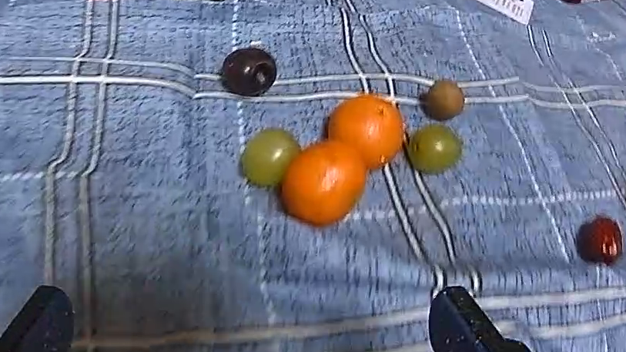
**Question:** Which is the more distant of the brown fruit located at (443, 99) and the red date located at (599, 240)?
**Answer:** brown fruit

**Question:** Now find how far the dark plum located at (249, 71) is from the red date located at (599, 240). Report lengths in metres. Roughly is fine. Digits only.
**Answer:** 0.20

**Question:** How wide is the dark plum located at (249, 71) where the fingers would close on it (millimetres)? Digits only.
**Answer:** 29

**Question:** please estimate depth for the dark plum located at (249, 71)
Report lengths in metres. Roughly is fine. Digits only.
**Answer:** 0.23

